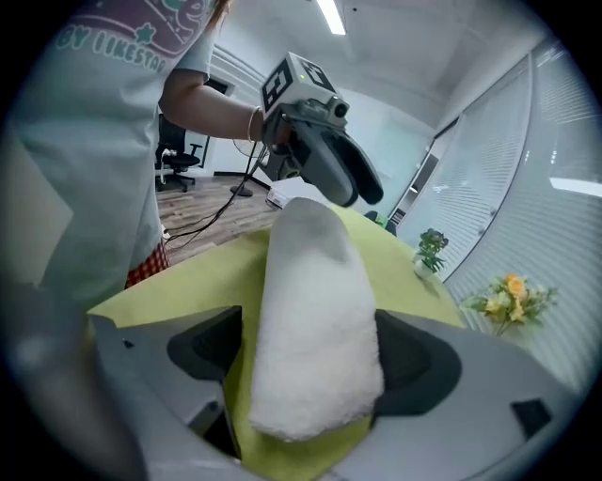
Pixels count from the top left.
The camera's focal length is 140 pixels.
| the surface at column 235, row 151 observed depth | 2.47 m. |
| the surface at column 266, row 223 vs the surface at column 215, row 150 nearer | The surface at column 266, row 223. |
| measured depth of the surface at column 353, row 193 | 0.11 m. |
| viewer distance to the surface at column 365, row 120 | 1.82 m. |
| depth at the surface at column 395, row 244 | 0.55 m. |
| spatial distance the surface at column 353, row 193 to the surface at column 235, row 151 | 3.31 m. |
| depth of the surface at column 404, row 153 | 1.76 m. |
